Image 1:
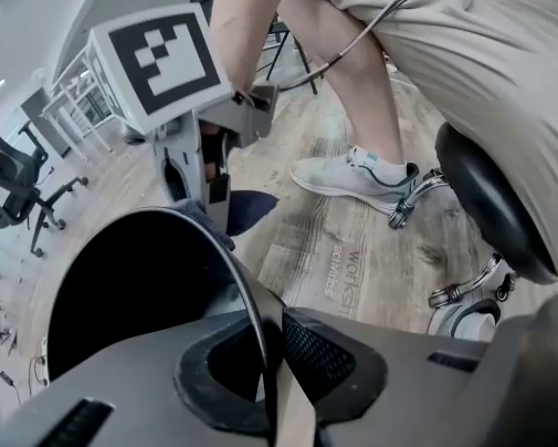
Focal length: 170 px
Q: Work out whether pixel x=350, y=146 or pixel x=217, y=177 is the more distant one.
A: Pixel x=350, y=146 is more distant.
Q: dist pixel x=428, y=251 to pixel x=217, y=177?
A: About 42cm apart.
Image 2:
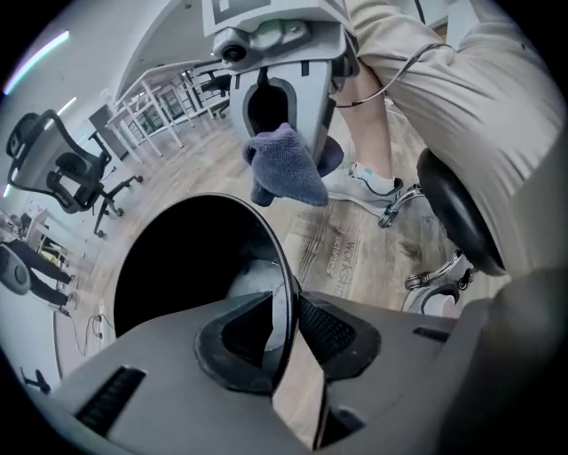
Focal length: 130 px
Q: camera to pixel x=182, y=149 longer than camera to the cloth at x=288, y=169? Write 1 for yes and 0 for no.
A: 1
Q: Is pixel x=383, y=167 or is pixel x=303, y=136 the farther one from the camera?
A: Pixel x=383, y=167, it's more distant.
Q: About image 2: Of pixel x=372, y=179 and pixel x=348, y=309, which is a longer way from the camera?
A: Pixel x=372, y=179 lies farther out.
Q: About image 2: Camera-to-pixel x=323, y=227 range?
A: Pixel x=323, y=227 sits about 37cm away.
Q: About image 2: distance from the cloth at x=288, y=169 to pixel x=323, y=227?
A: approx 30cm
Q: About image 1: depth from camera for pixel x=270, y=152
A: It's roughly 54cm from the lens.
